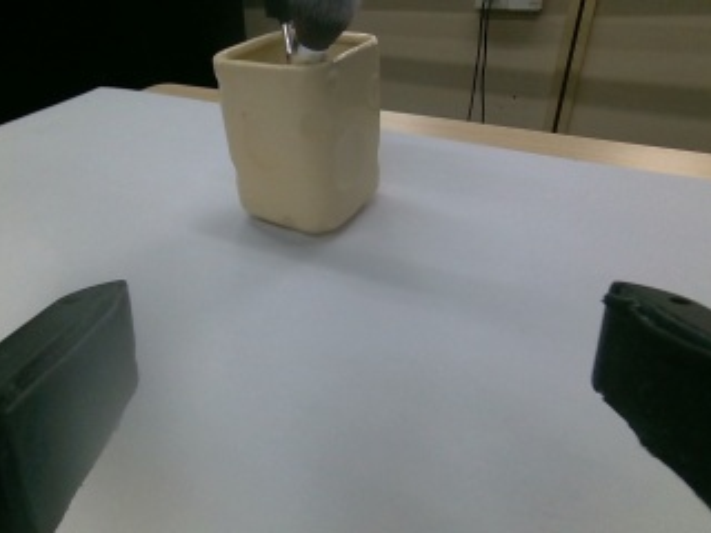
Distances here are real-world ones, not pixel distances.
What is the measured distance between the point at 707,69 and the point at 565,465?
55.02 inches

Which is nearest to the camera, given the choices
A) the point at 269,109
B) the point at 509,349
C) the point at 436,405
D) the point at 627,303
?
the point at 627,303

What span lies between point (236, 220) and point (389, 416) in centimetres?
18.9

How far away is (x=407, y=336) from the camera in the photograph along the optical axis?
0.792ft

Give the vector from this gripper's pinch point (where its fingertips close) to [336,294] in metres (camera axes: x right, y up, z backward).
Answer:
(-0.011, -0.007, -0.155)

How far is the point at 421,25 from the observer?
1.432 meters

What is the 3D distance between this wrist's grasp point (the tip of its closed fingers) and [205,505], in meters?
0.116

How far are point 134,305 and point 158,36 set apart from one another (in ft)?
3.762

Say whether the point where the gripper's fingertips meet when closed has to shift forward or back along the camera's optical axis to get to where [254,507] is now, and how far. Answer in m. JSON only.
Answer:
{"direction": "forward", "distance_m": 0.061}

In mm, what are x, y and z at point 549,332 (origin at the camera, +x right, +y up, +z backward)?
(94, -32, -242)

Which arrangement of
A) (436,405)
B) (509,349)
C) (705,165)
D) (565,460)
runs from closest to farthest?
(565,460) < (436,405) < (509,349) < (705,165)

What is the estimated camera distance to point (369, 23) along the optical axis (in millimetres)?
1497

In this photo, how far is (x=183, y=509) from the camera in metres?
0.173

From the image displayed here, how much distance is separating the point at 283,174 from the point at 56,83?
0.985 m

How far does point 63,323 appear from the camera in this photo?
0.070m

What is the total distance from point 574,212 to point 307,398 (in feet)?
0.727

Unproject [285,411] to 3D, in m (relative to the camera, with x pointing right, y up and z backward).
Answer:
(-0.031, -0.063, -0.207)

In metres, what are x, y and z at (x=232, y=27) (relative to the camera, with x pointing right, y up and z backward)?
(-0.349, 0.674, -1.330)

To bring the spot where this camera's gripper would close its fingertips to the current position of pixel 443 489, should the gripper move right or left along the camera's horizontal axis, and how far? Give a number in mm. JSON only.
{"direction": "right", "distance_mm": 32}

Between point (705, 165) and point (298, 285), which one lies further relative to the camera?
point (705, 165)

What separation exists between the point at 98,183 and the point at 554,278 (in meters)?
0.355

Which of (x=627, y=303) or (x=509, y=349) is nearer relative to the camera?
(x=627, y=303)

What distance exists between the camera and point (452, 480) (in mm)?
182

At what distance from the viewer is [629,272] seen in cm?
27.6

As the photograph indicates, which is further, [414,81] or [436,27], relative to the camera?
[414,81]

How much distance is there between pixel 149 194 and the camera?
0.371m

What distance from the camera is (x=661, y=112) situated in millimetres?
1310
